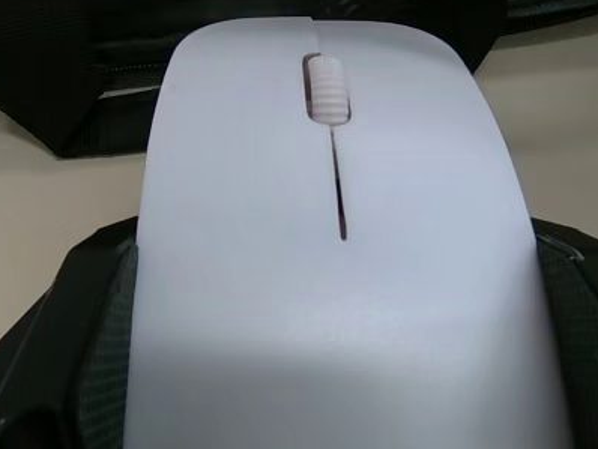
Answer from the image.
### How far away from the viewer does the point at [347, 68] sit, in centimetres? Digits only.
10.7

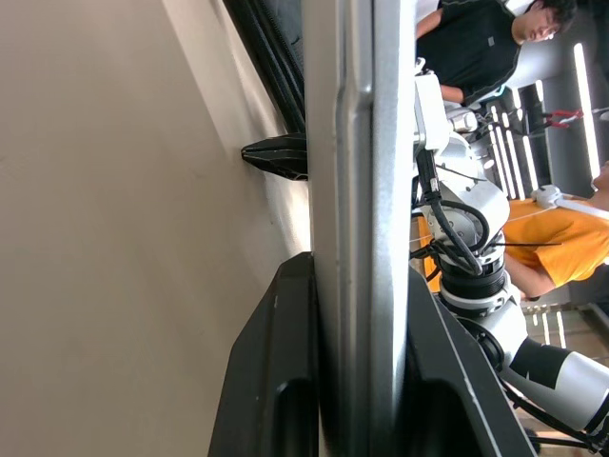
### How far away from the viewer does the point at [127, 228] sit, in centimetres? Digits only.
11.6

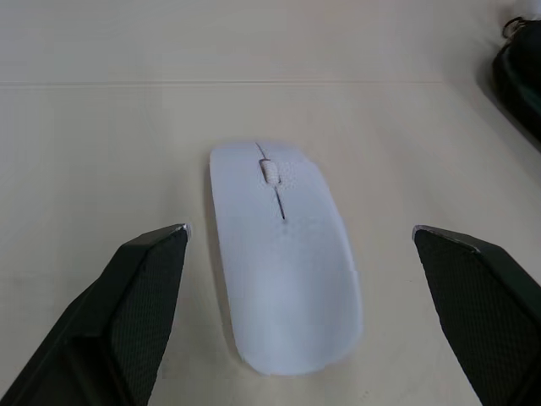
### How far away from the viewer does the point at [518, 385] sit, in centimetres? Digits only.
6.0

